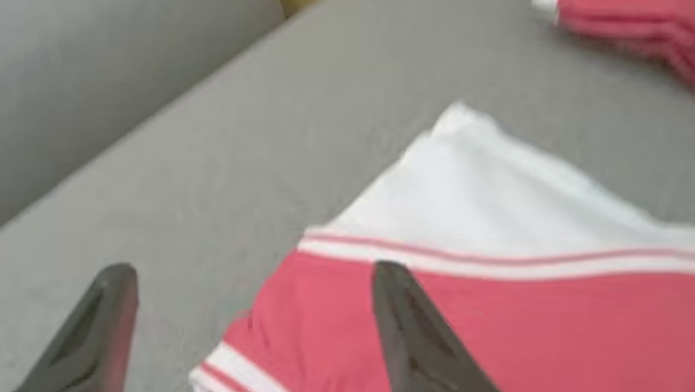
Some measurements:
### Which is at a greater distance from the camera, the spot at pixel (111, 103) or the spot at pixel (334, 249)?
spot at pixel (111, 103)

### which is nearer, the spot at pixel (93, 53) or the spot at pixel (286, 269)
spot at pixel (286, 269)

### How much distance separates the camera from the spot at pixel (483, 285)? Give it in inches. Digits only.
9.2

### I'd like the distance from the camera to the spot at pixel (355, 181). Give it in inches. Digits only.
11.5

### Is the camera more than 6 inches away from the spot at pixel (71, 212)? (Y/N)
Y

